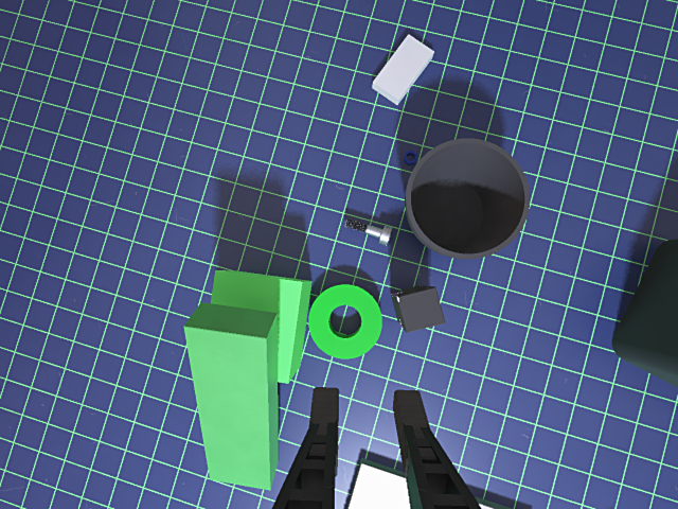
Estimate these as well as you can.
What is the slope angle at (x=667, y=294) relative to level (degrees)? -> approx. 90°
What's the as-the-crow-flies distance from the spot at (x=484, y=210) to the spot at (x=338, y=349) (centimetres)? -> approx. 19.8 cm
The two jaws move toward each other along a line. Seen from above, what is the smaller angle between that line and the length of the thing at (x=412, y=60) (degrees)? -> approx. 55°
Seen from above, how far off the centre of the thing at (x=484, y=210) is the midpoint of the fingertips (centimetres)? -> approx. 13.5 cm
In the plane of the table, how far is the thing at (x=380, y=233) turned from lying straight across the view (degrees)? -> approx. 19°
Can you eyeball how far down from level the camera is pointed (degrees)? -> approx. 85°
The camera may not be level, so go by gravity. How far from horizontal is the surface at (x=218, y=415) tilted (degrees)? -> approx. 33°
